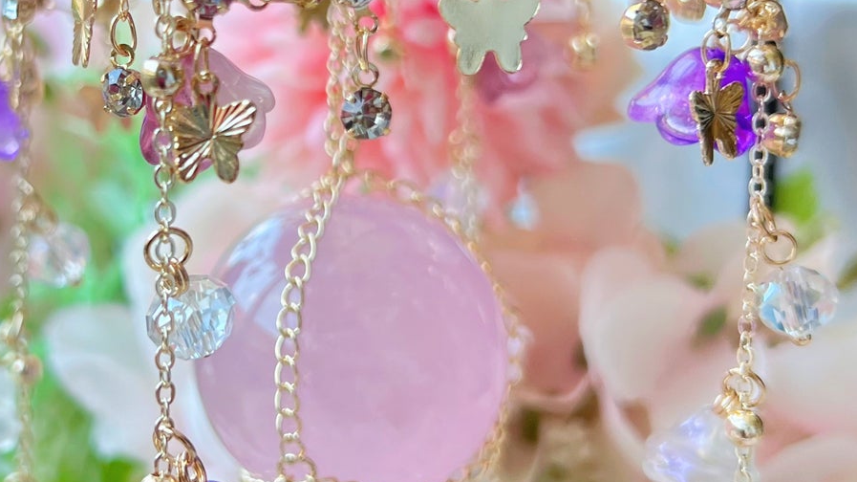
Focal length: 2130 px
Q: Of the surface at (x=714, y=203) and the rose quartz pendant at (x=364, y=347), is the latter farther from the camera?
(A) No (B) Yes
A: (A)
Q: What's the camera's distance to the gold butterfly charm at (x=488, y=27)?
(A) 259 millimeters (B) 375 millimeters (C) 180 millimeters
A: (C)
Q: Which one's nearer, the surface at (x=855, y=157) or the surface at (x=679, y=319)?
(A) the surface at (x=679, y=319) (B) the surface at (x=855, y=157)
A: (A)
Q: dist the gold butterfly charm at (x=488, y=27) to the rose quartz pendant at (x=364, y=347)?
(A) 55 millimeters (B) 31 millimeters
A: (B)
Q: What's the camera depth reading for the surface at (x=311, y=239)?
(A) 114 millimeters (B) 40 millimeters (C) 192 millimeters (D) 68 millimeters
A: (C)
